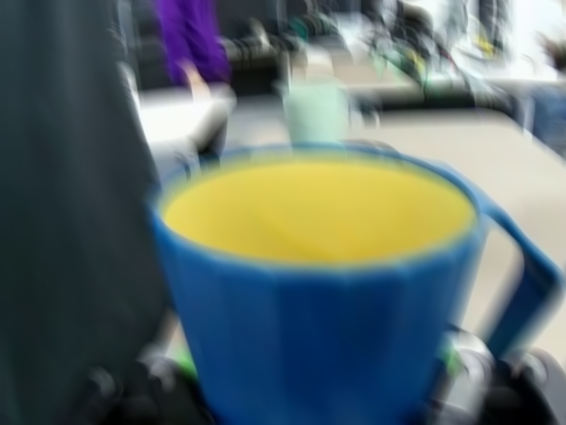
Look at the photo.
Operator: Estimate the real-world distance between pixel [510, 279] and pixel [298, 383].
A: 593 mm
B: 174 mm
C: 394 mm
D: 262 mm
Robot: C
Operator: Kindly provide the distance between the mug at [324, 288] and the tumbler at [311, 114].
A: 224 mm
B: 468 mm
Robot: B
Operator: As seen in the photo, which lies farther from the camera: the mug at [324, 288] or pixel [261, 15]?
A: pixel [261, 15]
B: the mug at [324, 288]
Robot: A
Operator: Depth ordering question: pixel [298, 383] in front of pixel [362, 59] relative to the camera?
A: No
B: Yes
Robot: B
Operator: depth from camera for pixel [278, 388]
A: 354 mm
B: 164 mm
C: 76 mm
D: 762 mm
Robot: C
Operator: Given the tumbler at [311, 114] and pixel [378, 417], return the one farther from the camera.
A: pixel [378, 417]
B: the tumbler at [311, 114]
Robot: B
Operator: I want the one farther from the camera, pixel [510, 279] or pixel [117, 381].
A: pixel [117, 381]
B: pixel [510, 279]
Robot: B
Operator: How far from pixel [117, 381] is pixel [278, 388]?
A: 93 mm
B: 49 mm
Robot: B
